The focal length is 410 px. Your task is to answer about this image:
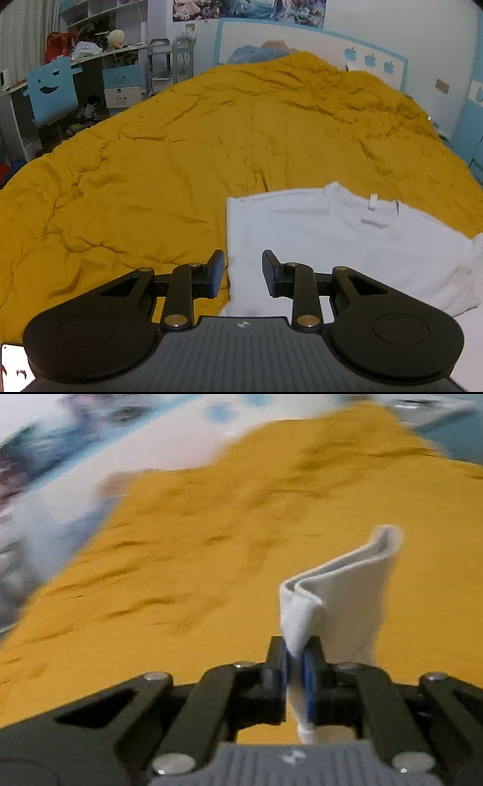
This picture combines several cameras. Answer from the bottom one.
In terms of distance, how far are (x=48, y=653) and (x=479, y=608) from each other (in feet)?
3.47

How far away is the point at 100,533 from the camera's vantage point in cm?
143.1

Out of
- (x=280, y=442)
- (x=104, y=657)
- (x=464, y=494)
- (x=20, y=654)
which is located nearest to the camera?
(x=464, y=494)

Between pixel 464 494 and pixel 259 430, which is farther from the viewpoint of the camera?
pixel 259 430

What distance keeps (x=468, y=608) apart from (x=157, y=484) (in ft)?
3.92

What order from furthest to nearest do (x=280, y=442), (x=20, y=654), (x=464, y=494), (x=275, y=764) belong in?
1. (x=280, y=442)
2. (x=20, y=654)
3. (x=464, y=494)
4. (x=275, y=764)

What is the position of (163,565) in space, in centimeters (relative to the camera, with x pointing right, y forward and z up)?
(-23.5, 120.8, 7.1)

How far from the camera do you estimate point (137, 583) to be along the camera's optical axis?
118.3 centimetres

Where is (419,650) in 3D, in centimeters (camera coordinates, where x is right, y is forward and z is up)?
(22.3, 48.0, -8.0)

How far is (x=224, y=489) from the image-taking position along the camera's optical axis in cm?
130.3

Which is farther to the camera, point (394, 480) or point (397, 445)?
point (397, 445)

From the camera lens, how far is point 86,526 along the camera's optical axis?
149.7cm

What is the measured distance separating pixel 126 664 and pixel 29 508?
1485 mm

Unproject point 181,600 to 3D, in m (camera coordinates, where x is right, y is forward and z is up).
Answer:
(-0.144, 0.966, -0.025)

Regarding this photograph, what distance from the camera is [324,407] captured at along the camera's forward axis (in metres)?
1.60

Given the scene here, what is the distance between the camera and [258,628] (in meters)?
0.71

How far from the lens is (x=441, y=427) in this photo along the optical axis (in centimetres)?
128.2

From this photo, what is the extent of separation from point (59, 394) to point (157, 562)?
1.08 m

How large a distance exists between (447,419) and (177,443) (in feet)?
3.70

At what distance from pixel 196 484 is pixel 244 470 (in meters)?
0.18

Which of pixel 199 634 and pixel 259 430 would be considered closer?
pixel 199 634

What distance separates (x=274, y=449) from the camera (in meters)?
1.29

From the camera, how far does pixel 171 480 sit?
141.7cm
